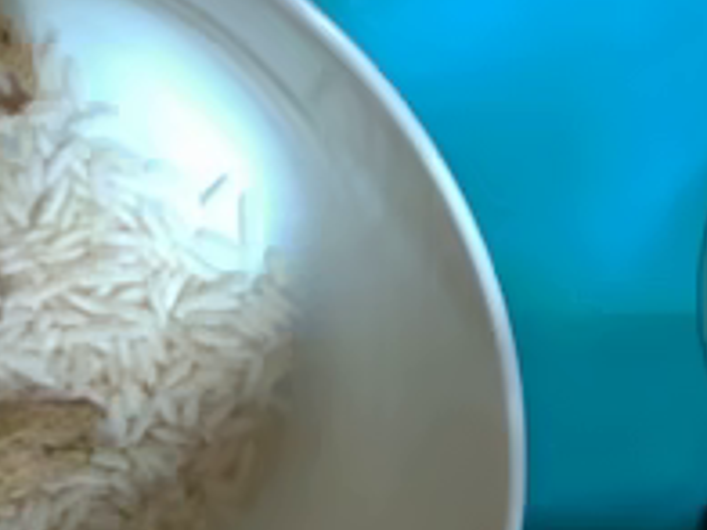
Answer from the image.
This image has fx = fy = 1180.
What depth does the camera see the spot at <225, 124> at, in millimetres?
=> roughly 142 mm
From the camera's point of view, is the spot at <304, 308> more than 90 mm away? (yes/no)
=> yes
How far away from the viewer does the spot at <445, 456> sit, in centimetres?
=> roughly 12.5 cm
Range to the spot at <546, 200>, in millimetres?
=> roughly 159 mm
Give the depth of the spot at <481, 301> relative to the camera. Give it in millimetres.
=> roughly 108 mm
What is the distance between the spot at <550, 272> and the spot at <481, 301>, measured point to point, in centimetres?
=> roughly 5.6 cm
